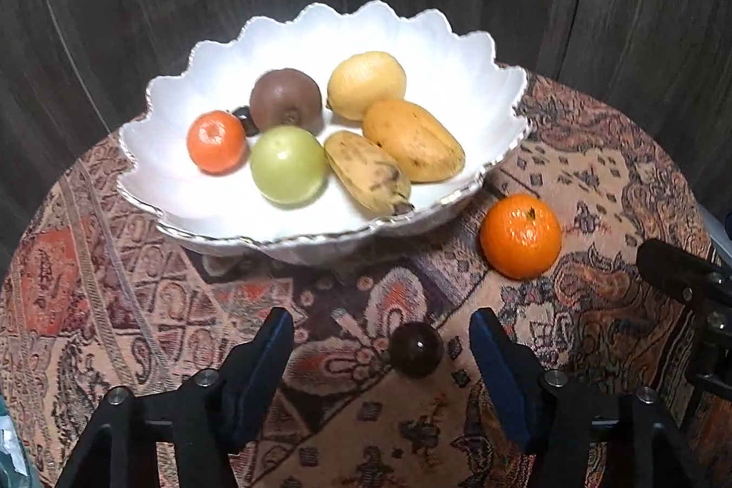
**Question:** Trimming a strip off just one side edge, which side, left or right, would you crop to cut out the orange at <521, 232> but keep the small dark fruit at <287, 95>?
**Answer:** right

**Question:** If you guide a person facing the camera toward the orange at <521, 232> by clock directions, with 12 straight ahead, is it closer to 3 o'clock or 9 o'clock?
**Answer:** 9 o'clock

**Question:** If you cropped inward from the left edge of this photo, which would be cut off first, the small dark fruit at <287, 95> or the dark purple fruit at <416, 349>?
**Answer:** the small dark fruit

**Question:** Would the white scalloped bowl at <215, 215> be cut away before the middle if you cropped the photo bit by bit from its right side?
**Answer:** no

